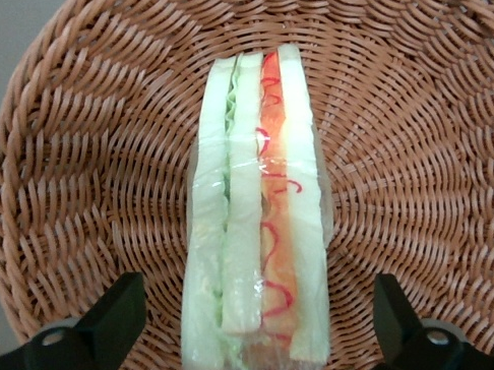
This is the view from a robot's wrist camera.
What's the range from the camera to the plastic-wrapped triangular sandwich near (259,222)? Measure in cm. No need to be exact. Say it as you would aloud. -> Fourteen centimetres.
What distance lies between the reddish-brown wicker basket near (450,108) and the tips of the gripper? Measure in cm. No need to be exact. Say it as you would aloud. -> Fifteen centimetres.
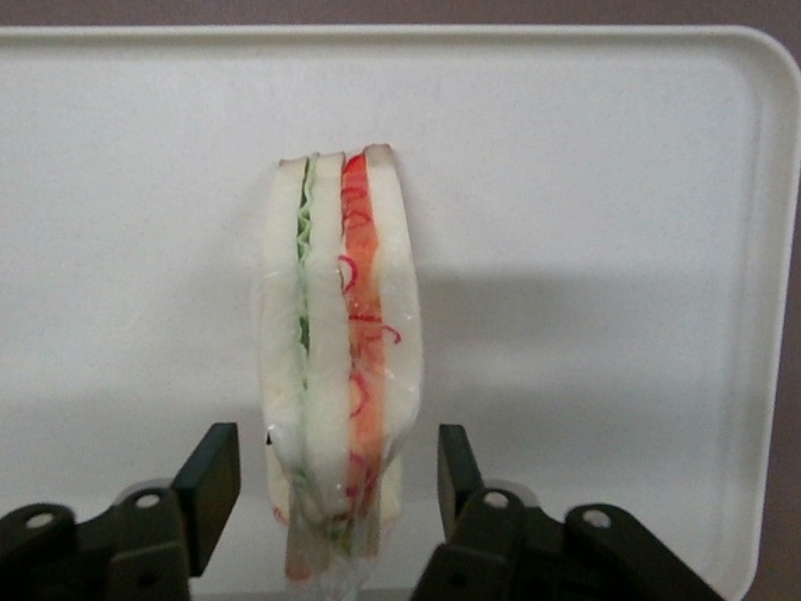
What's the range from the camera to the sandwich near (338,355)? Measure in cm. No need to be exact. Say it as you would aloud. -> Fifteen centimetres.
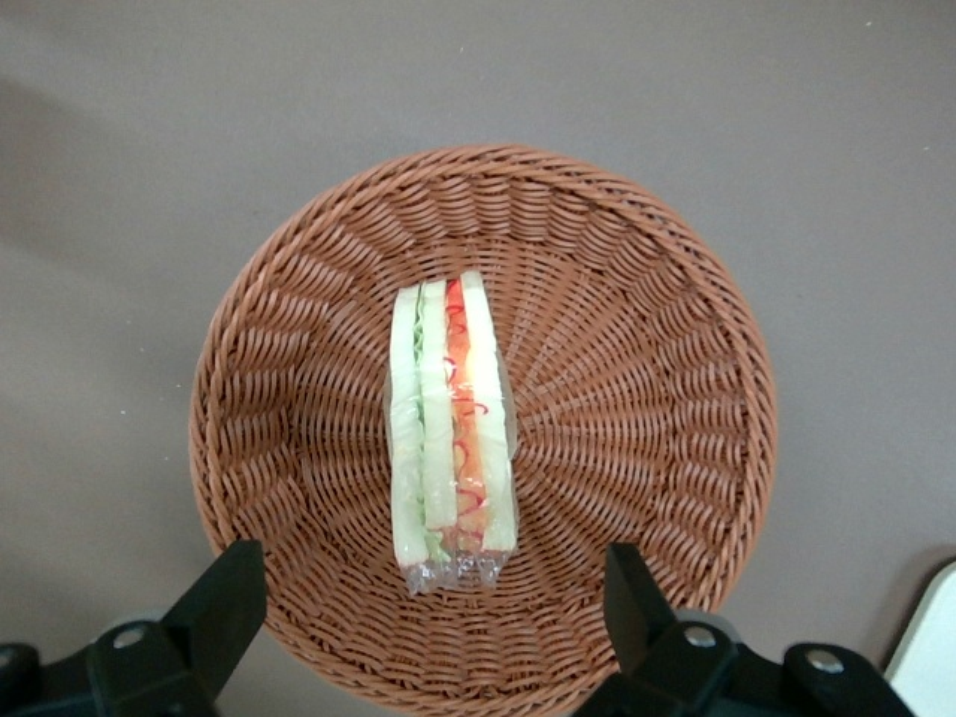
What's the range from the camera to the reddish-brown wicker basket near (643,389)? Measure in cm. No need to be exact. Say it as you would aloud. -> Thirty-three centimetres.
